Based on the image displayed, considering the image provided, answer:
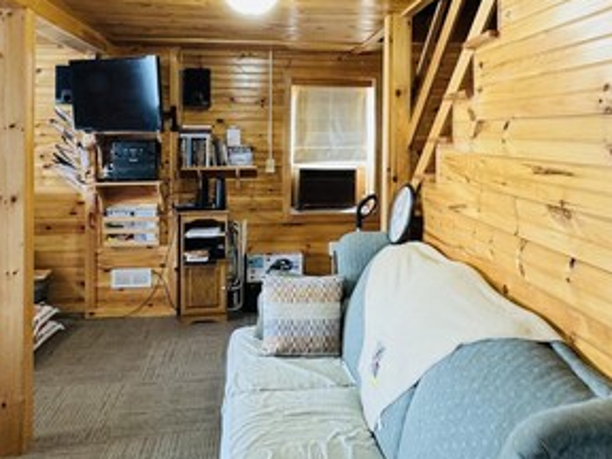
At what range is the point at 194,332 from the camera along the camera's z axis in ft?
14.1

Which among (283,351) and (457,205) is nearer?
(457,205)

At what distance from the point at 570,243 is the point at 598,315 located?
0.21 meters

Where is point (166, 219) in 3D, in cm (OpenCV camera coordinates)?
(-120, -15, 466)

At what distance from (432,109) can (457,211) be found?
1.22m

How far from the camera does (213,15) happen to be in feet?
10.8

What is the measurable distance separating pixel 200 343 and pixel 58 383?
96 centimetres

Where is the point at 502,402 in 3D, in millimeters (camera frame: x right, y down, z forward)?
(518, 426, 1383)

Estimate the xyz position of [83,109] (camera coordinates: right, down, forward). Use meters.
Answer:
(-1.65, -0.95, 3.84)

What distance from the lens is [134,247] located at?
15.2ft

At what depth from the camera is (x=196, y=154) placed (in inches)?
177

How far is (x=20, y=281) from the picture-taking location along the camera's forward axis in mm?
2599

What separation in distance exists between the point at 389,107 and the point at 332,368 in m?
1.50

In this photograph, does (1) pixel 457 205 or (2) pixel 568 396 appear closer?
(2) pixel 568 396

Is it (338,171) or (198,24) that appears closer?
(198,24)

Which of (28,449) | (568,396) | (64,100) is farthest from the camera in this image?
(64,100)

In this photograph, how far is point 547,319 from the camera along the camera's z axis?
1623mm

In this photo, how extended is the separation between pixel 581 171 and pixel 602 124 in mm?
157

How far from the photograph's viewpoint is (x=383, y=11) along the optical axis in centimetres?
299

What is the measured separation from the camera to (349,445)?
78.8 inches

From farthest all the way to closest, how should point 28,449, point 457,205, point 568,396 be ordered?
point 28,449, point 457,205, point 568,396

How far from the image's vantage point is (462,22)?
8.79 ft

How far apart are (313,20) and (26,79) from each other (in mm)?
1798
